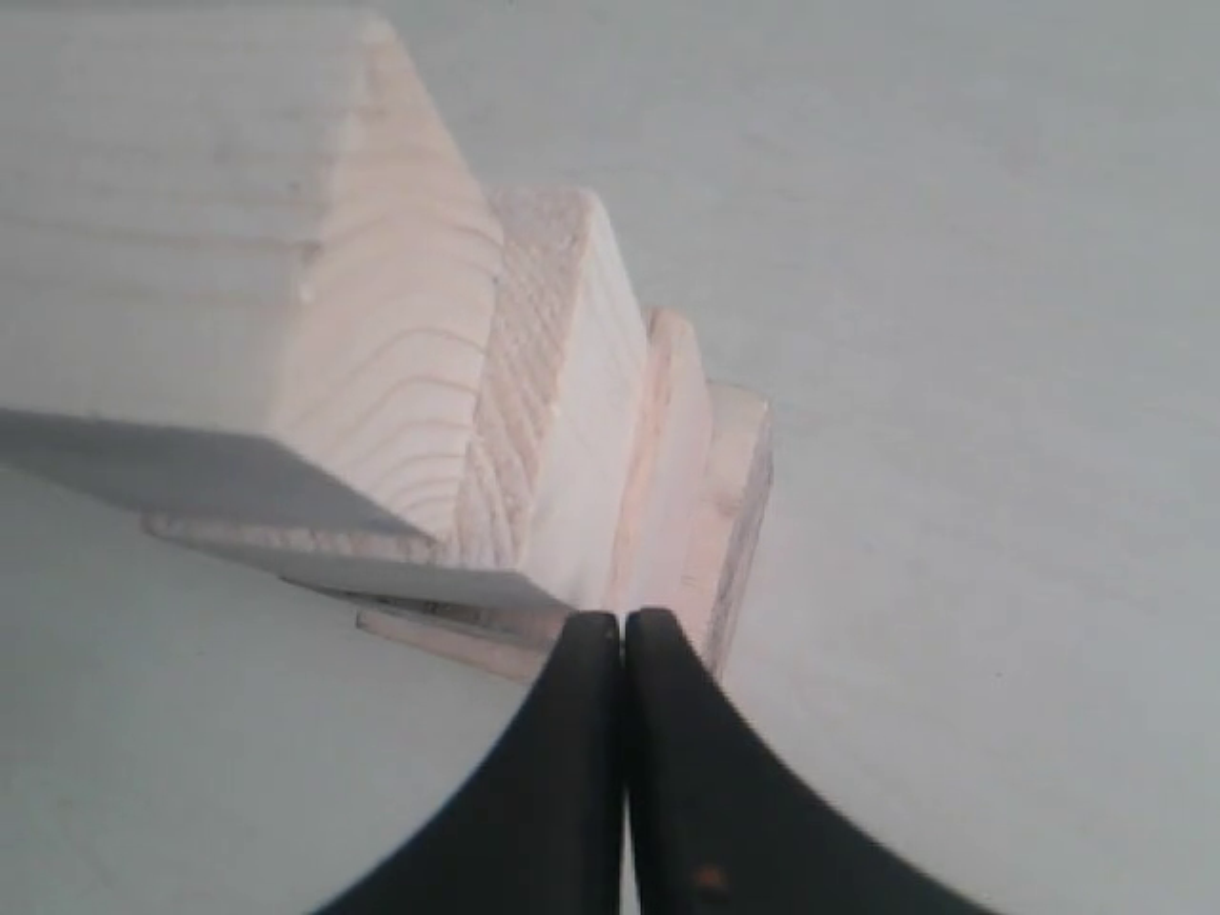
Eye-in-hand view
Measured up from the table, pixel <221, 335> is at 0.227 m.
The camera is 0.288 m above the table.
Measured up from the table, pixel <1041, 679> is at 0.000 m.
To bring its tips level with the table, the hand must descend 0.165 m.
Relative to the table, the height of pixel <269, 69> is 0.227 m.
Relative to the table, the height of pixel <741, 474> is 0.079 m.
